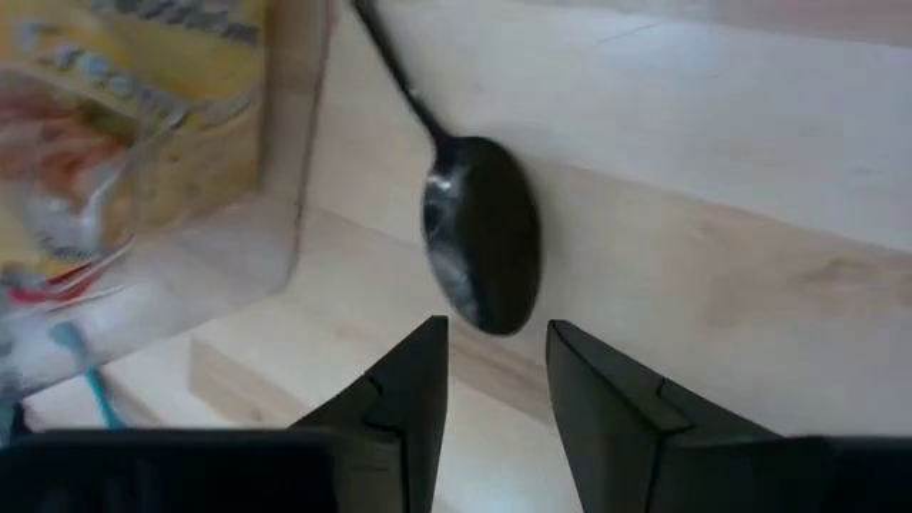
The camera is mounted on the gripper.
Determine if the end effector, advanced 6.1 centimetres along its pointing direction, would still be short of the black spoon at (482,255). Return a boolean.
False

